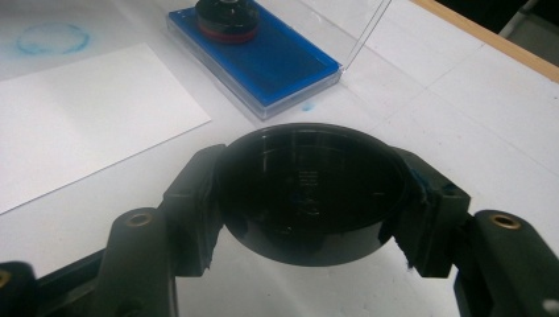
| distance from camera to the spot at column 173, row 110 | 7.9 in |
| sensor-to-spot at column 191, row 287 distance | 5.4 in |
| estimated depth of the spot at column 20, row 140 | 6.6 in |
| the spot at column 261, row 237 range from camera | 2.9 in |
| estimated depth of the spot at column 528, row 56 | 15.0 in |
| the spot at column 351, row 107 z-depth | 9.2 in |
